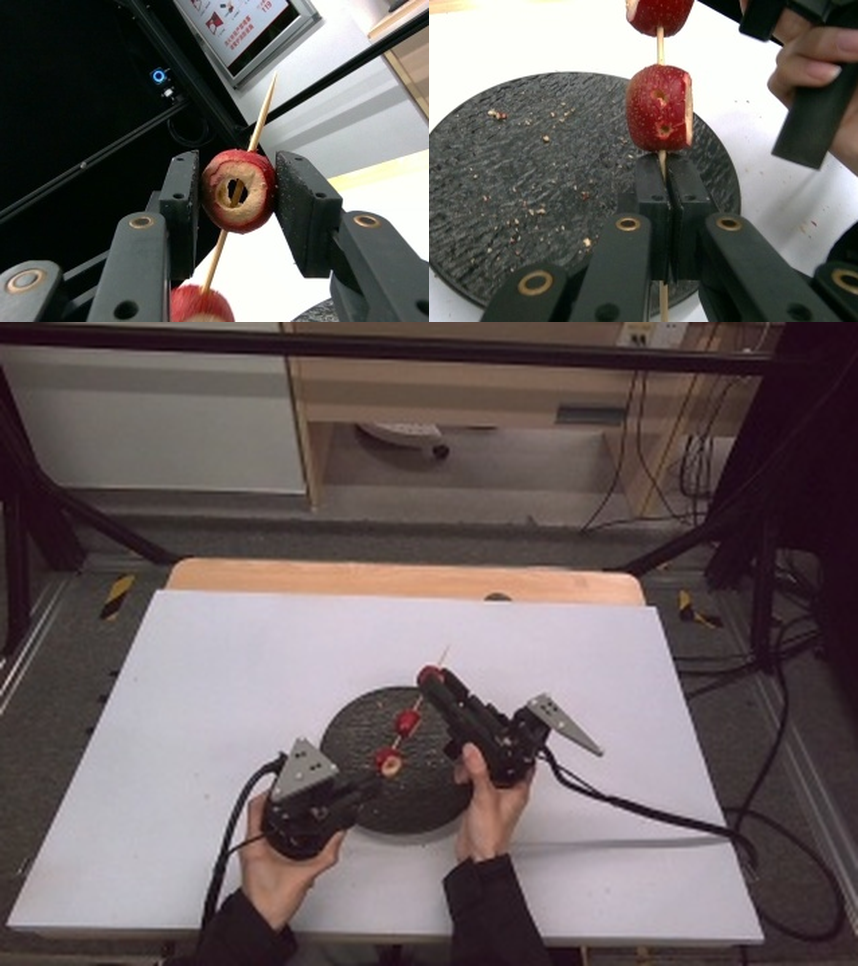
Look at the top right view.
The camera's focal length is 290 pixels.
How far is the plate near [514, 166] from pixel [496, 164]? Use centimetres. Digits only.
1.1

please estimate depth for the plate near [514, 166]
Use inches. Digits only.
7.6

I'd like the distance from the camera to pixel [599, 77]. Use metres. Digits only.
0.265

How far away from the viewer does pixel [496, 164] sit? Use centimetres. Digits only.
19.0

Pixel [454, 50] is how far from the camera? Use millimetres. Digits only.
288

